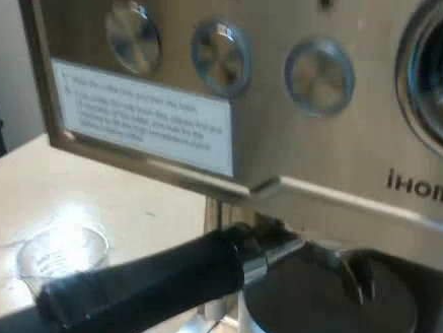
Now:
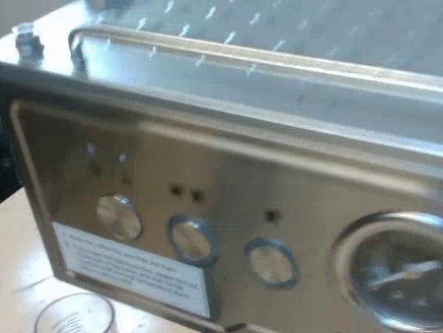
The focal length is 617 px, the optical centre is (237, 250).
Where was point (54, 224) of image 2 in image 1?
[53, 64]
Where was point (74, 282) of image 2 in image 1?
[72, 148]
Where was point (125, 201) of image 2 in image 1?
[140, 11]
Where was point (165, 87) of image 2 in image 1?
out of view
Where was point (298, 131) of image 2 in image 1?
out of view
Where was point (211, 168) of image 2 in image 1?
out of view
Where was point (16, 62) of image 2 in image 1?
out of view
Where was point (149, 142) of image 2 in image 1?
out of view
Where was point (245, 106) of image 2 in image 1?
out of view
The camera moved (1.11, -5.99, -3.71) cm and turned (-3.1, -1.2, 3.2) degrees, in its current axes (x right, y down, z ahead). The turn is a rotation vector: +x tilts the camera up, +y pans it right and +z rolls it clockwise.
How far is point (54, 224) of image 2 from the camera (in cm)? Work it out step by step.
In image 1: (53, 64)
Lens distortion: small
With the camera's turn undone = (53, 64) rotated by (3.1, 1.2, -3.2) degrees = (53, 39)
Parallax in y = 39 - 224 = -185 px
Pixels from centre = 39 - 250 = -211 px
Depth = (focal length * move down - pixels from centre * move ahead) / parallax = (617 * (-5.99) - (-211) * (-3.71)) / (-185) = (-3695.83 - 782.81) / (-185) = -4478.64 / (-185) = 24.2 cm
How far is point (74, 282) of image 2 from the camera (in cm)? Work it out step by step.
In image 1: (72, 148)
Lens distortion: small
With the camera's turn undone = (72, 148) rotated by (3.1, 1.2, -3.2) degrees = (78, 123)
Parallax in y = 123 - 282 = -159 px
Pixels from centre = 123 - 250 = -127 px
Depth = (focal length * move down - pixels from centre * move ahead) / parallax = (617 * (-5.99) - (-127) * (-3.71)) / (-159) = (-3695.83 - 471.17) / (-159) = -4167 / (-159) = 26.2 cm
